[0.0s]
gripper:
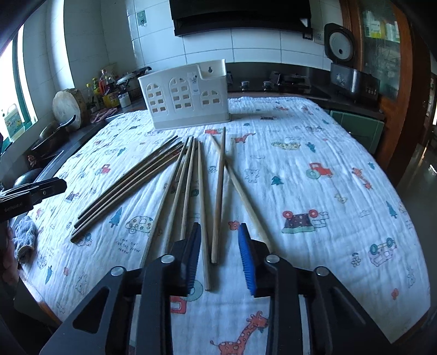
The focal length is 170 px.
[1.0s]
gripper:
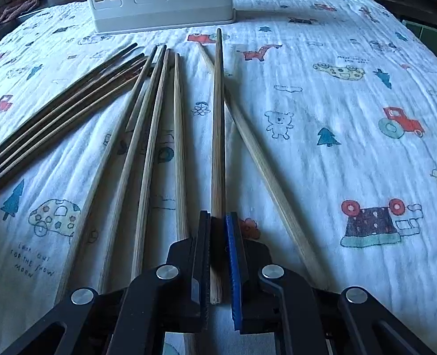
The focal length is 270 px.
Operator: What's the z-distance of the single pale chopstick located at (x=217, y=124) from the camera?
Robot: From where the picture was taken, the single pale chopstick located at (x=217, y=124) is about 6.7in away.
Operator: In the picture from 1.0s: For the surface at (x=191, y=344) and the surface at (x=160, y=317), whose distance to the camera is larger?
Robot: In terms of distance to the camera, between the surface at (x=191, y=344) and the surface at (x=160, y=317) the larger belongs to the surface at (x=191, y=344).
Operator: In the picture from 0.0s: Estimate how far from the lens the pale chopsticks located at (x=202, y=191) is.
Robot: Looking through the camera, the pale chopsticks located at (x=202, y=191) is about 7.9in away.
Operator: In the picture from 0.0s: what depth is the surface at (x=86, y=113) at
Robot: In camera coordinates, the surface at (x=86, y=113) has a depth of 27.3in.
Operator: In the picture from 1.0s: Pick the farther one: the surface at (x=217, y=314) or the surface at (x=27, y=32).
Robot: Depth comparison of the surface at (x=217, y=314) and the surface at (x=27, y=32): the farther is the surface at (x=27, y=32).
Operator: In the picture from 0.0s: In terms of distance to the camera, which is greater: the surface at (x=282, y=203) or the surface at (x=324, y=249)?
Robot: Out of the surface at (x=282, y=203) and the surface at (x=324, y=249), the one further from the camera is the surface at (x=282, y=203).
